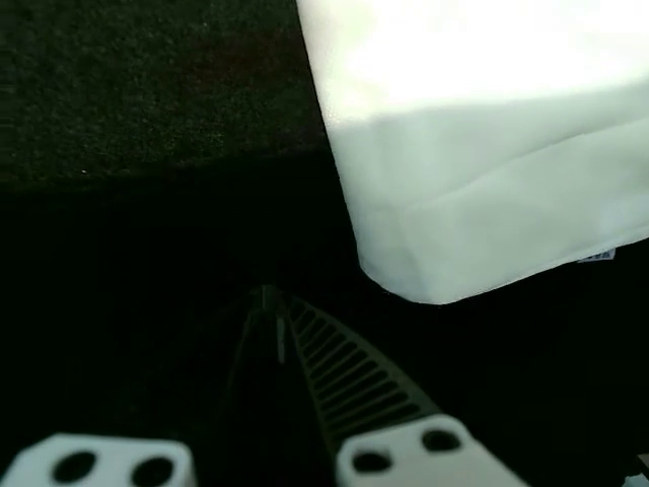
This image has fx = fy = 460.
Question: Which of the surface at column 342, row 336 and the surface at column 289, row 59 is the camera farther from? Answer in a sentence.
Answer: The surface at column 289, row 59 is deeper.

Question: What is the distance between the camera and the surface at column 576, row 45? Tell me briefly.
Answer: Estimated at 14.8 centimetres.

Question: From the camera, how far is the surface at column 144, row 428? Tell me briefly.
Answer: Maybe 7.8 centimetres.

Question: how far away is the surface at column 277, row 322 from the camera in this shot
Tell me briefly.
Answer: Approximately 12.6 centimetres.

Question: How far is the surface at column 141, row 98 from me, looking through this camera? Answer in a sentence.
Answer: I'd estimate 15.9 centimetres.

